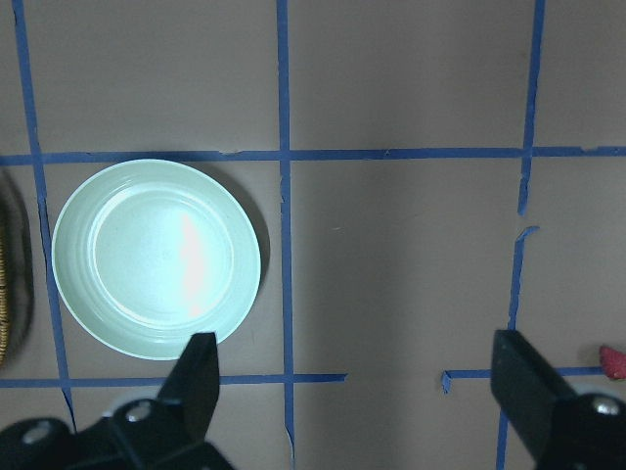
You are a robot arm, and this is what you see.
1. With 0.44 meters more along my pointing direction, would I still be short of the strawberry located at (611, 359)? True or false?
false
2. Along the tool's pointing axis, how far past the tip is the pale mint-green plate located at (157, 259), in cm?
29.4 centimeters
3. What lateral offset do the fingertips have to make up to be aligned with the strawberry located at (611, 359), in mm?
right 290 millimeters
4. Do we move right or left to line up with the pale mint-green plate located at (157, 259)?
left
